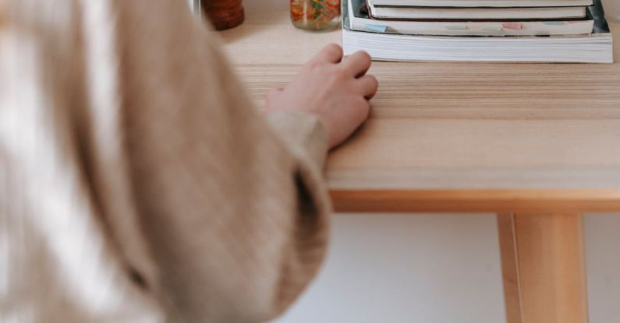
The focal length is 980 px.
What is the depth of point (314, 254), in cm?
67.3
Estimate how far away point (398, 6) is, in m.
0.934
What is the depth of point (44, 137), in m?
0.551
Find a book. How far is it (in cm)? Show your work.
Pixel: (476, 12)
Endpoints: (370, 12), (585, 14)
Size in the image = √((585 - 370)² + (14 - 12)²) = 215 px
Real size ≈ 20.5 cm
Depth = focal length · real size / size in the image = 980 · 20.5 / 215 = 93.4 cm
